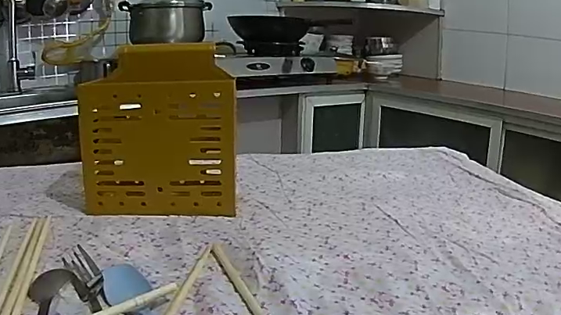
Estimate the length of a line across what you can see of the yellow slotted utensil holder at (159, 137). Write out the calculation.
True size ≈ 15.2 cm
Opposite edges: (79, 129), (235, 130)
Apparent size = √((235 - 79)² + (130 - 129)²) = 156 px
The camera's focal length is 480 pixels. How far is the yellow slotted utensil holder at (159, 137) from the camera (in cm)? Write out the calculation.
Depth = focal length × true size / apparent size = 480 × 15.2 / 156 = 46.8 cm
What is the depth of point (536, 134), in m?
1.207
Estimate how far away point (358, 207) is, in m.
0.480
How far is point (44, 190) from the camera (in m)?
0.525
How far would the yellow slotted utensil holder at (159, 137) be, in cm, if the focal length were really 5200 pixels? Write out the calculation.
Depth = focal length × true size / apparent size = 5200 × 15.2 / 156 = 506.7 cm
